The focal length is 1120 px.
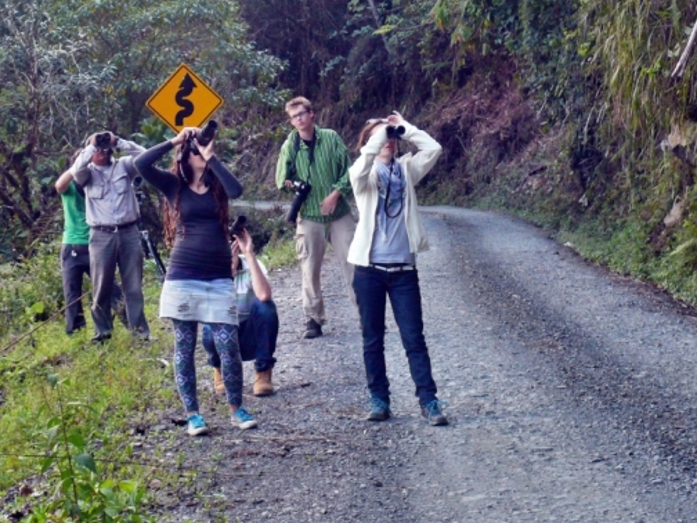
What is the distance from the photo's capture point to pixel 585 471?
617cm

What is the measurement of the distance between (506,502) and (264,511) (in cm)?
123

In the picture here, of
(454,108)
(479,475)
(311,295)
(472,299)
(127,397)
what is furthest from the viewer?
(454,108)

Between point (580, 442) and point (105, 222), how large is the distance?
15.7 feet

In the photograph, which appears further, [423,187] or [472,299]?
[423,187]

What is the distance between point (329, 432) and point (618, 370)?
2.64 m

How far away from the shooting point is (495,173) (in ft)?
93.6

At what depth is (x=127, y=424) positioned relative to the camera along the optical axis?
752 cm

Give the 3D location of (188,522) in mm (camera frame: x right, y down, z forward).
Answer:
(-800, 1303, 5664)

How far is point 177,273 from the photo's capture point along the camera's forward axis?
705 cm

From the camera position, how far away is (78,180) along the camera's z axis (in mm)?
9532

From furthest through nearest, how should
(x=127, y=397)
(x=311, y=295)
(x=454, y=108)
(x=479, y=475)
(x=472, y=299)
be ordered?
1. (x=454, y=108)
2. (x=472, y=299)
3. (x=311, y=295)
4. (x=127, y=397)
5. (x=479, y=475)

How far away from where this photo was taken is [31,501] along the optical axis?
6.23 meters

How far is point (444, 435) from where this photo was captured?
6933mm

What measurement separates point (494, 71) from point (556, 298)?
19.1 m

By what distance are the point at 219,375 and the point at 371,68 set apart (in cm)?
2603

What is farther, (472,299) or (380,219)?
(472,299)

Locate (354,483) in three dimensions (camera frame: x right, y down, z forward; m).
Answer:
(0.03, 1.20, 6.14)

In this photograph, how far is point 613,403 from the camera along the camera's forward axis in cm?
760

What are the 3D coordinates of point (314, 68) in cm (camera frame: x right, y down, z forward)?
(-109, -621, 3574)

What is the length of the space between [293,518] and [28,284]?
345 inches

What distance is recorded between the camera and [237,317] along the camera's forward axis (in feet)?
23.7

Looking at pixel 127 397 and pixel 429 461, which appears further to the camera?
pixel 127 397
